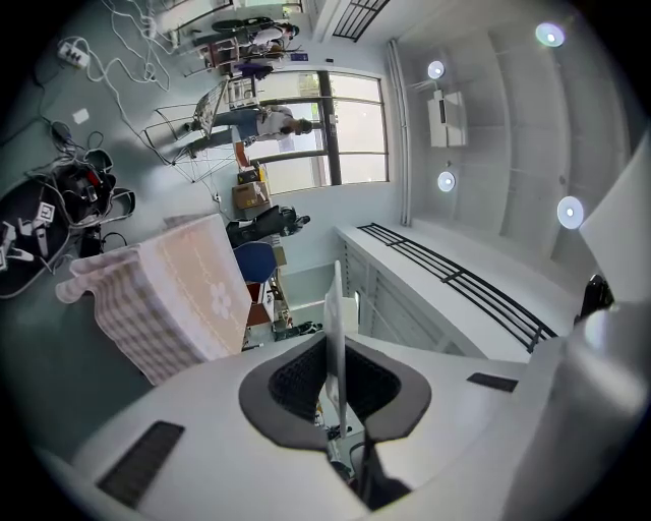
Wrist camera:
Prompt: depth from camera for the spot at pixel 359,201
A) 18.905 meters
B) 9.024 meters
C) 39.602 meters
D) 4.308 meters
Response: D

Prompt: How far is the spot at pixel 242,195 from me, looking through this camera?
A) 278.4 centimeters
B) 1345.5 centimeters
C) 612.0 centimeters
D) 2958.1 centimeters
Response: A

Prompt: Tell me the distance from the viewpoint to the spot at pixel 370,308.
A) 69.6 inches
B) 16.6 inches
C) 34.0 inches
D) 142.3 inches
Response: D

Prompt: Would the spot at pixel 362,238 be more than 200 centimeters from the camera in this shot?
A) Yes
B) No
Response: A

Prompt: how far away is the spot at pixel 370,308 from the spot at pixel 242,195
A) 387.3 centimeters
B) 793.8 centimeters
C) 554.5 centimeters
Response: A

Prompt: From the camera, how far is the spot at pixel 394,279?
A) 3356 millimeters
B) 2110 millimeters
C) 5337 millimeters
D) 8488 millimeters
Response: B

